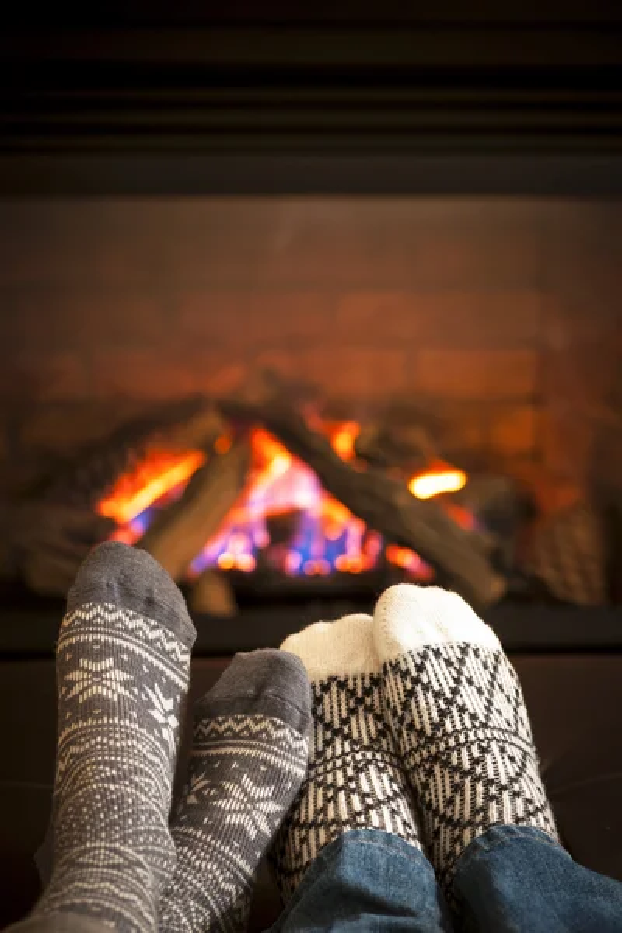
Input: Edge to edge, how wide is the patterned knit sock @ <117, 742>, in meters? Return JSON.
Output: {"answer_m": 0.10}
Input: Which is farther from the spot the photo was taken from, the wooden log @ <377, 498> or the patterned knit sock @ <117, 742>? Return JSON.
Output: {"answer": "wooden log"}
